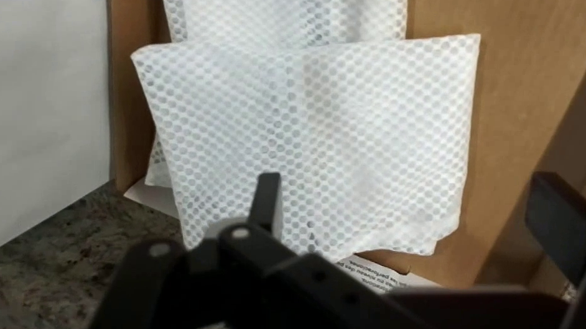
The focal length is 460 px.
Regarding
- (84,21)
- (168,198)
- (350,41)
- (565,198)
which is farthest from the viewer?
(168,198)

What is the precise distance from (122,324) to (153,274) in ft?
0.050

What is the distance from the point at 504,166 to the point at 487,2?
0.351ft

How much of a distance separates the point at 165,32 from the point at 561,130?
0.902 feet

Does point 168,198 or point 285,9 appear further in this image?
point 168,198

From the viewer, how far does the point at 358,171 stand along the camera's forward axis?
27.8 cm

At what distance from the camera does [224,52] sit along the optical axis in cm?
26.3

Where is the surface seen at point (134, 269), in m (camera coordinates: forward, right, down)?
(0.104, -0.034, 0.023)

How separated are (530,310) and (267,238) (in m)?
0.061

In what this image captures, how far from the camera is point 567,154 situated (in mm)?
273

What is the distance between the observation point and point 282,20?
276 mm

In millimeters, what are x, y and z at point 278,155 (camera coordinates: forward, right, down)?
(277, -9, -6)

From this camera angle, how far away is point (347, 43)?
267 mm

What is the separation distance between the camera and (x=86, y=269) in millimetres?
385

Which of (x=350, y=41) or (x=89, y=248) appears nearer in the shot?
(x=350, y=41)

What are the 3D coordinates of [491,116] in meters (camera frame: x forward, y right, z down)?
(0.284, 0.128, -0.031)

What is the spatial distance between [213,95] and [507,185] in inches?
7.90

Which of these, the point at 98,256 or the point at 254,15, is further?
the point at 98,256

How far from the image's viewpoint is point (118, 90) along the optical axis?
1.145 ft

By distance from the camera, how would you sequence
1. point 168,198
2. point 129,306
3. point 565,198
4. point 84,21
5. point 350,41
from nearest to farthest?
1. point 129,306
2. point 565,198
3. point 350,41
4. point 84,21
5. point 168,198

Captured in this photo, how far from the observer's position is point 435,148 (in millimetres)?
273

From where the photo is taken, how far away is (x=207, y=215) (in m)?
0.289

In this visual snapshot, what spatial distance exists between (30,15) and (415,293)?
295 mm
